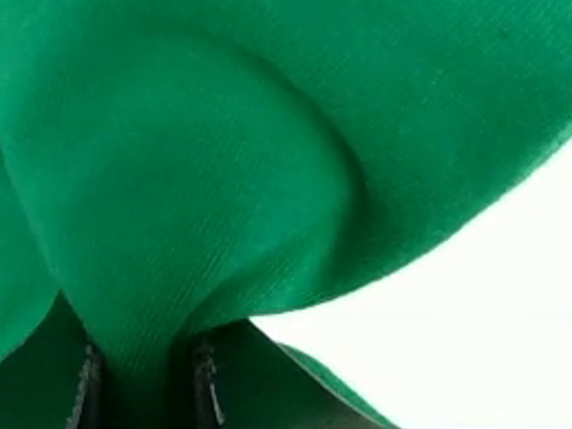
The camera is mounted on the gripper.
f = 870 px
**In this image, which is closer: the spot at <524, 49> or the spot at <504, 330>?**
spot at <524, 49>

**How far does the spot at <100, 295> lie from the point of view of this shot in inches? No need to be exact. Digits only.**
4

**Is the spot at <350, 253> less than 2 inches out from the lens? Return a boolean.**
False

